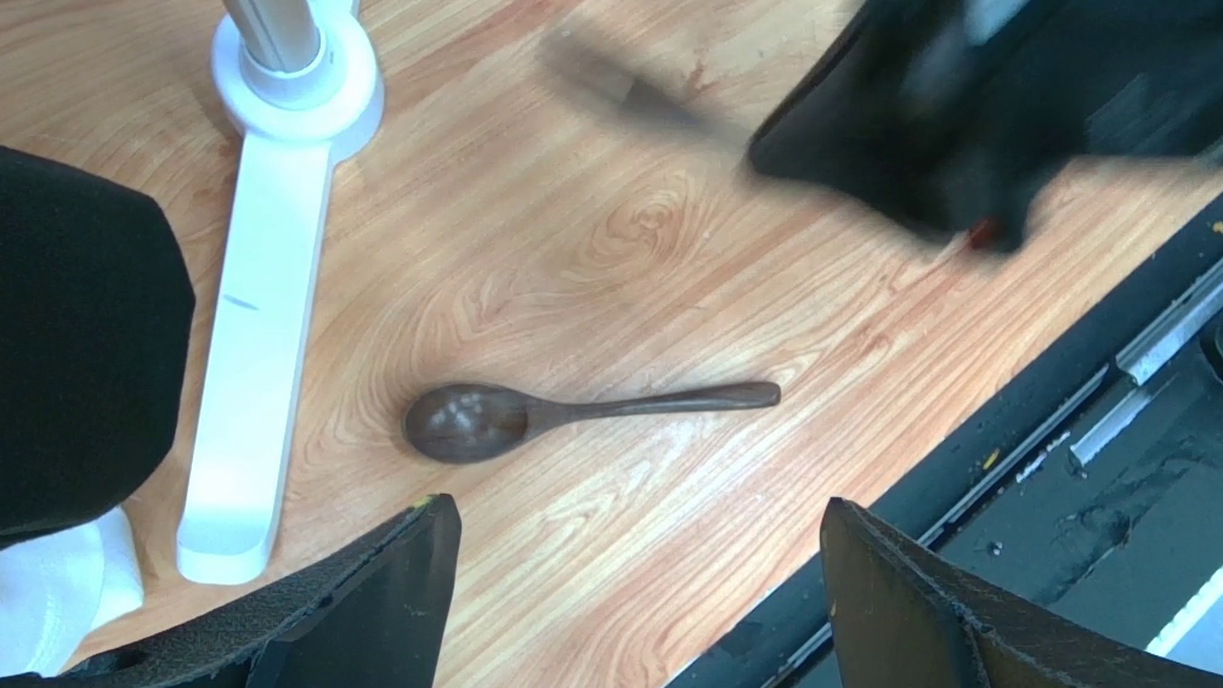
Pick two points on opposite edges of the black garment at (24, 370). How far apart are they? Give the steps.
Physical size ~ 6.4 cm
Edges: (24, 154), (24, 539)
Size in the image = 539 - 154 = 385 px
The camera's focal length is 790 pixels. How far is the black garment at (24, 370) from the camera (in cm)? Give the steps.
Distance from the camera = focal length * physical size / size in the image = 790 * 6.4 / 385 = 13.1 cm
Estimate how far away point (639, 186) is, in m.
0.343
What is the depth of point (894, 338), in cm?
37.5
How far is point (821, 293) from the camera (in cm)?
36.5
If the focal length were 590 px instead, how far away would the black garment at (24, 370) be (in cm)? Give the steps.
Distance from the camera = focal length * physical size / size in the image = 590 * 6.4 / 385 = 9.8 cm
